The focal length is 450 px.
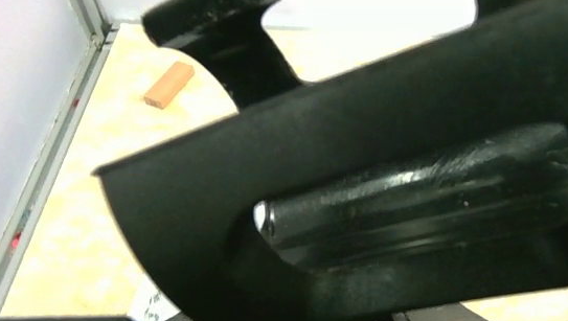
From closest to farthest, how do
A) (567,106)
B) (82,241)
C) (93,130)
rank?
(567,106), (82,241), (93,130)

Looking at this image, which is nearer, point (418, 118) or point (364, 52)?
point (418, 118)

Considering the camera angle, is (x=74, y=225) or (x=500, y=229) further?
(x=74, y=225)

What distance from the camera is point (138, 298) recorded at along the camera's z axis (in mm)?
431

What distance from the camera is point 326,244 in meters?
0.063

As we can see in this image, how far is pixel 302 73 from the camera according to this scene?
624 millimetres

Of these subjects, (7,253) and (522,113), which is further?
(7,253)

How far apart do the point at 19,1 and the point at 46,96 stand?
0.381 feet

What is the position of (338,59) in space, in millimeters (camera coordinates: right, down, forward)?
(79, -143, 643)

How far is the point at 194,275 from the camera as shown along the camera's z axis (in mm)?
56

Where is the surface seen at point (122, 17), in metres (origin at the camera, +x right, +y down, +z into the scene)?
(-0.239, -0.214, 0.713)

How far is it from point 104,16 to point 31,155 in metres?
0.253

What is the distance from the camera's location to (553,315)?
0.403m

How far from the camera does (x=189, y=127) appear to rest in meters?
0.565

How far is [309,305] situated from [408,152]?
2.8cm

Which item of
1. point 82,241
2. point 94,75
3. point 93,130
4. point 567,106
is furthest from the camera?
point 94,75

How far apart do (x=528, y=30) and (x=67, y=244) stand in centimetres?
50.2

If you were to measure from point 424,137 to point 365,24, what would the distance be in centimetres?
69.3

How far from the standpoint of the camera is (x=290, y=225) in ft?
0.210

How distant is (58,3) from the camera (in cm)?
64.3

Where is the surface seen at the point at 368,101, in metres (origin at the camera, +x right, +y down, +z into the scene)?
(0.008, -0.006, 0.044)

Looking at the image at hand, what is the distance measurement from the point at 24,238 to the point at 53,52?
270mm

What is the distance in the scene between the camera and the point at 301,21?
2.299 feet
